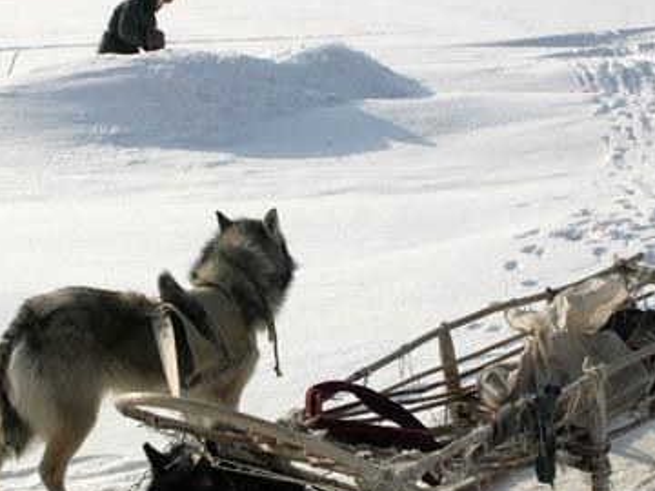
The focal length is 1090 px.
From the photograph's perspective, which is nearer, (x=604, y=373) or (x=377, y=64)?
(x=604, y=373)

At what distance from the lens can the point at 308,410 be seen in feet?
11.8

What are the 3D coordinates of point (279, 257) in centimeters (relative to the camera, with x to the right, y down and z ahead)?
(-20, 5, 445)

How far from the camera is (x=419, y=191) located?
34.9 feet

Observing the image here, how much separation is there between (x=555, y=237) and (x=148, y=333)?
4.48m

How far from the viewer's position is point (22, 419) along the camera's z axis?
3672mm

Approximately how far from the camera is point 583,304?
399cm

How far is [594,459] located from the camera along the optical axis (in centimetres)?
351

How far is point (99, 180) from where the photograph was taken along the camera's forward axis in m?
11.4

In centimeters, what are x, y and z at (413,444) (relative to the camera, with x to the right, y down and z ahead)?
(27, 62, 340)

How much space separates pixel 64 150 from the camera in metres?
12.6

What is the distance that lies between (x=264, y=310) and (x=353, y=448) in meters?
0.97

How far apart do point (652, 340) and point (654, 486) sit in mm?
726

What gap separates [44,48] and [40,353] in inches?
1126

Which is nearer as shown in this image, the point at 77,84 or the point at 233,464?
the point at 233,464

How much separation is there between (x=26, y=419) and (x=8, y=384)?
5.3 inches

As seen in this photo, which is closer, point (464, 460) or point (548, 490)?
point (464, 460)

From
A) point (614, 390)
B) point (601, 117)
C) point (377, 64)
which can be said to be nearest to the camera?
point (614, 390)

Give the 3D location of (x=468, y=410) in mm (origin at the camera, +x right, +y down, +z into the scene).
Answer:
(540, 631, 4172)

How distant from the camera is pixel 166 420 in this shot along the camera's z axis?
3.03m

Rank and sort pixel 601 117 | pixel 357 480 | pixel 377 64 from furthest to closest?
1. pixel 377 64
2. pixel 601 117
3. pixel 357 480

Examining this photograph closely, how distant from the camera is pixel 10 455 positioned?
3.75 metres

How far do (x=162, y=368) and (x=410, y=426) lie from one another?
90 cm
